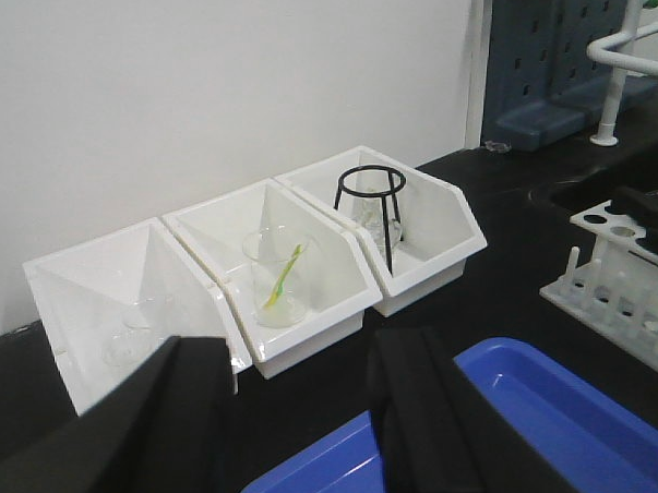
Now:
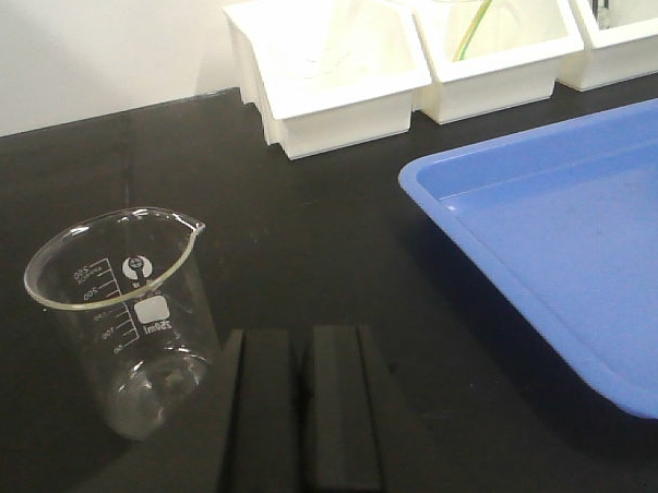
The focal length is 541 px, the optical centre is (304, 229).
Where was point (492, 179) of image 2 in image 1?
[319, 485]
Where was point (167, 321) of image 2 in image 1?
out of view
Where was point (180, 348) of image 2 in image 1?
out of view
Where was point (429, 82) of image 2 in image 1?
[250, 364]
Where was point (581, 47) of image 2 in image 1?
[379, 298]
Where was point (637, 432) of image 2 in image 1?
out of view
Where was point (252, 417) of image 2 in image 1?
on the gripper
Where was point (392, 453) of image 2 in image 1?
on the gripper
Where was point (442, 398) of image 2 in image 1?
out of view
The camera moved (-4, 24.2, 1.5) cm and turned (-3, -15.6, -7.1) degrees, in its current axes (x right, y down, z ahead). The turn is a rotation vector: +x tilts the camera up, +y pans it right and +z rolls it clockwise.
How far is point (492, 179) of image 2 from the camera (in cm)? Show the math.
In image 1: (319, 485)
Lens distortion: small
Corrected for the turn = (319, 485) rotated by (3, 15.6, 7.1) degrees = (437, 469)
Parallax in y = 469 − 179 = 290 px
Pixels from centre = 469 − 229 = 240 px
Depth = (focal length × move down − pixels from centre × move ahead) / parallax = (541 × 24.2 − 240 × 1.5) / 290 = (13092.2 − 360) / 290 = 12732.2 / 290 = 43.9 cm
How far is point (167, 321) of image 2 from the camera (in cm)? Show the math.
In image 1: out of view, so can't triangulate
Depth ≈ 26.0 cm
